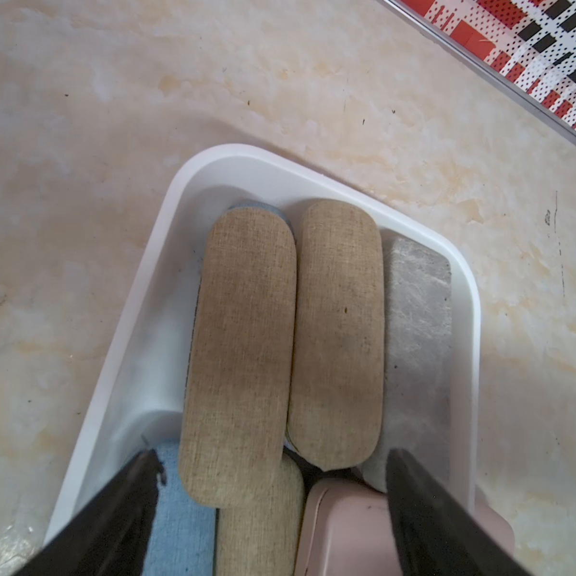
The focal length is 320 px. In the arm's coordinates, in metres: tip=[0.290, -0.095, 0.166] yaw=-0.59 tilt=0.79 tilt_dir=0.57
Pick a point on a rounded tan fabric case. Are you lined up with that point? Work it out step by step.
Rounded tan fabric case: at (238, 380)
Where the gripper would land, going straight down: (211, 425)
Gap right in the image ≈ 0.014 m
Gap up in the image ≈ 0.020 m
Image right, in the arm's axes = (cos(yaw), sin(yaw)) = (cos(-0.59), sin(-0.59)) = (0.831, -0.556)
Image up, in the arm's axes = (-sin(yaw), cos(yaw)) = (0.556, 0.831)
Move = gap right · image right + gap up · image up = 0.014 · (0.831, -0.556) + 0.020 · (0.556, 0.831) = (0.023, 0.009) m
Target = tip + move = (0.290, -0.095) + (0.023, 0.009) = (0.313, -0.086) m
Length of the move = √(0.023² + 0.009²) = 0.025 m
Lined up (within 0.02 m)? 0.025 ≥ 0.02, so no
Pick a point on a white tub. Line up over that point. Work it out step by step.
White tub: at (136, 404)
Where the gripper would land, going straight down: (211, 425)
Gap right in the image ≈ -0.037 m
Gap up in the image ≈ 0.005 m
Image right, in the arm's axes = (cos(yaw), sin(yaw)) = (cos(-0.59), sin(-0.59)) = (0.831, -0.556)
Image up, in the arm's axes = (-sin(yaw), cos(yaw)) = (0.556, 0.831)
Move = gap right · image right + gap up · image up = -0.037 · (0.831, -0.556) + 0.005 · (0.556, 0.831) = (-0.028, 0.025) m
Target = tip + move = (0.290, -0.095) + (-0.028, 0.025) = (0.262, -0.070) m
Length of the move = √((-0.028)² + 0.025²) = 0.038 m
Lined up before moving (within 0.02 m)? 0.038 ≥ 0.02, so no
